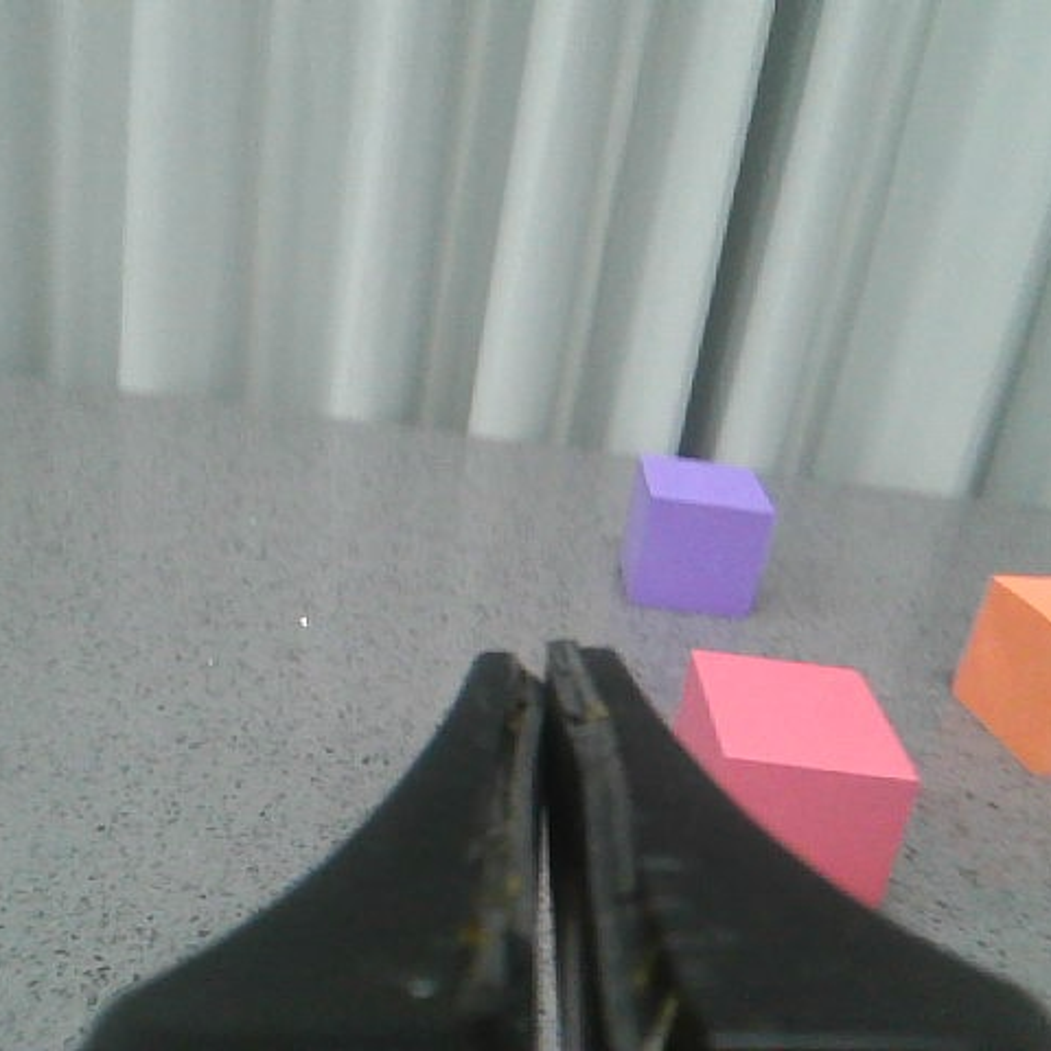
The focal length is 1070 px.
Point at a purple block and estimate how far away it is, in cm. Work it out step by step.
Location: (701, 515)
Opposite edges: (687, 609), (709, 462)
Apparent size = √((709 - 687)² + (609 - 462)²) = 149 px
Real size ≈ 7.6 cm
Distance = focal length × real size / apparent size = 1070 × 7.6 / 149 = 54.6 cm
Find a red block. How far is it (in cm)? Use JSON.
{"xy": [798, 743], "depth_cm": 32.3}
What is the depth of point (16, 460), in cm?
56.7
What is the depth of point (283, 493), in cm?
58.1
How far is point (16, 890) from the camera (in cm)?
30.2
